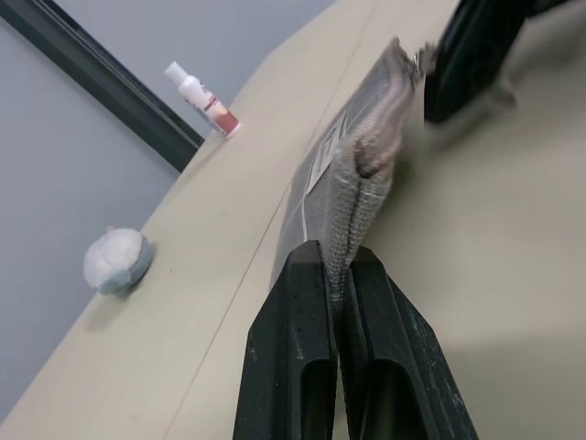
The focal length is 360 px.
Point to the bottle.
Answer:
(203, 98)

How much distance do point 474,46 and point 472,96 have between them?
2.3 centimetres

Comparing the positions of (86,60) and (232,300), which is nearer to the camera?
(232,300)

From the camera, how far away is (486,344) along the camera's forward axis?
0.392 feet

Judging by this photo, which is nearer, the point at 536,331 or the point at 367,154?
the point at 367,154

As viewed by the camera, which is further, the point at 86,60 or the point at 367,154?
the point at 86,60

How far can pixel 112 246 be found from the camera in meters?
0.421

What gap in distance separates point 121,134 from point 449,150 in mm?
912

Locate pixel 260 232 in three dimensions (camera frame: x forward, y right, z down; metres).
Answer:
(0.292, -0.027, 0.008)

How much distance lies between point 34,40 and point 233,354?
930mm

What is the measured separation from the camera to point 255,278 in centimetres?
25.3

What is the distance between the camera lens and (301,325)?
63mm

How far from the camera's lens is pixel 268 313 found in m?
0.069

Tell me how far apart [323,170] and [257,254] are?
0.146 m

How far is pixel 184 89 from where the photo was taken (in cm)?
54.5

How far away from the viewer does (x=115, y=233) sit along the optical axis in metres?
0.441

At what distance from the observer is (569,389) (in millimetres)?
98

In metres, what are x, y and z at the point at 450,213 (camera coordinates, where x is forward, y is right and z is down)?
(0.165, 0.071, -0.004)
